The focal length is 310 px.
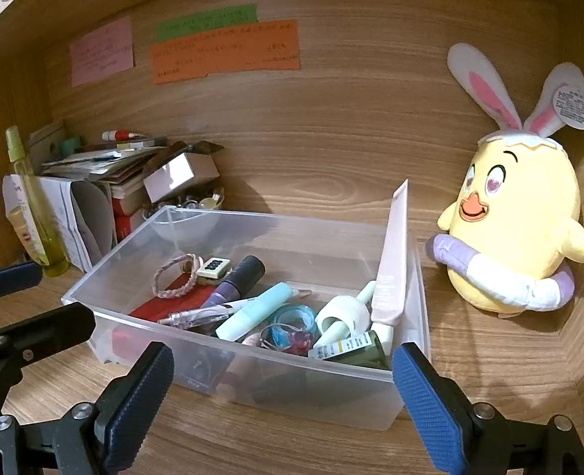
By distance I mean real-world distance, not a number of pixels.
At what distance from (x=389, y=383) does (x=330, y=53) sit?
0.332 m

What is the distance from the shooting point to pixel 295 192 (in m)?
0.407

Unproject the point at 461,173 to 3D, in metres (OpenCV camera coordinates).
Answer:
(0.208, -0.082, 0.336)

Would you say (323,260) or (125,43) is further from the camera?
(125,43)

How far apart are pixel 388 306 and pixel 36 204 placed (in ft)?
1.404

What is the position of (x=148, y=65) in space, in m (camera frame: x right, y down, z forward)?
(-0.198, -0.250, 0.358)

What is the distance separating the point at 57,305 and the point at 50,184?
0.152 metres

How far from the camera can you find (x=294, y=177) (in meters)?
0.398

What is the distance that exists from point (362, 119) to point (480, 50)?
0.172m

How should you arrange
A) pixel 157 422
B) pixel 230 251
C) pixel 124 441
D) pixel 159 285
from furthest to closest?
pixel 230 251, pixel 159 285, pixel 157 422, pixel 124 441

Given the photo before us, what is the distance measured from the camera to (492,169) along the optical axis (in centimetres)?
23.0

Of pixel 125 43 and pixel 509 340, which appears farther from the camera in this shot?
pixel 125 43

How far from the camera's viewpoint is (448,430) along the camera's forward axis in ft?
0.206

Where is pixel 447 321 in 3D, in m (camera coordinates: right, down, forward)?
(0.152, 0.078, 0.267)

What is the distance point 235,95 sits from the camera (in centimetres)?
36.1

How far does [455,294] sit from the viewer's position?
0.300 m

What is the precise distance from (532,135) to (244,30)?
332 mm

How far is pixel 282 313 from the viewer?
0.257 metres

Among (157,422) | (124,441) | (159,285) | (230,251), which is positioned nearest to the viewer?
(124,441)

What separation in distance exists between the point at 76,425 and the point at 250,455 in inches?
5.93

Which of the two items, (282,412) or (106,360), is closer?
(282,412)

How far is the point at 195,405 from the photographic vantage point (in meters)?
0.200

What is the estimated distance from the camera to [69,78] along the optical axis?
0.382 m
